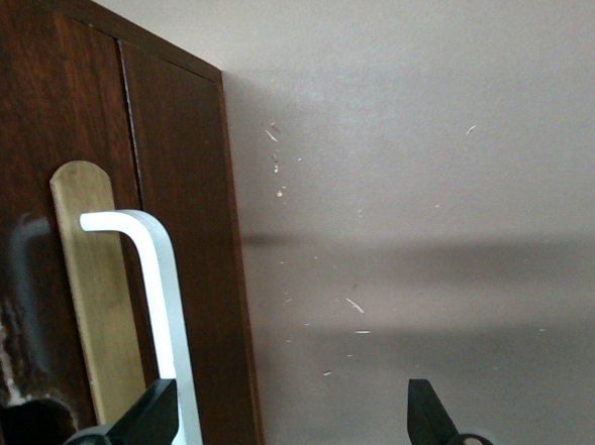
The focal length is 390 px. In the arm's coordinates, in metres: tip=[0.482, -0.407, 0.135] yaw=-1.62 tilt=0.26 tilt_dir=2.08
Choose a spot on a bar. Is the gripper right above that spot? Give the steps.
Bar: pixel (165, 331)
Where the gripper would land: (345, 284)
Offset right in the image: about -0.049 m
Offset up in the image: about 0.030 m, ignoring height (the point only appears below the landing spot because of the viewpoint)
Image right, in the arm's axes = (cos(yaw), sin(yaw)) = (cos(-1.62), sin(-1.62)) = (-0.049, -0.999)
Image up, in the arm's axes = (-sin(yaw), cos(yaw)) = (0.999, -0.049)
Move = offset right * image right + offset up * image up = -0.049 * (-0.049, -0.999) + 0.030 * (0.999, -0.049) = (0.032, 0.047) m
New position = tip + move = (0.482, -0.407) + (0.032, 0.047) = (0.514, -0.360) m
Length of the move = sqrt(0.032^2 + 0.047^2) = 0.057 m
Lined up (within 0.02 m)? 0.057 >= 0.02, so no
